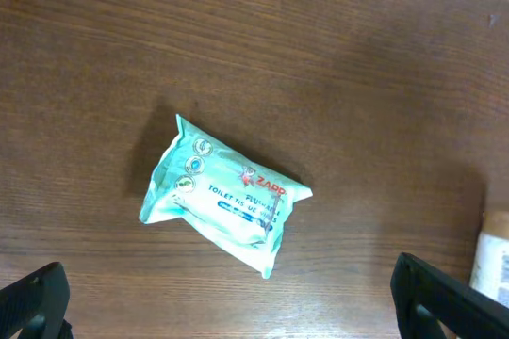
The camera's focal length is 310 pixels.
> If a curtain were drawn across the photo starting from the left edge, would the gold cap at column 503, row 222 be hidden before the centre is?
no
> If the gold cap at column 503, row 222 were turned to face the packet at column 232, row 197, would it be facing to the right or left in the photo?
left
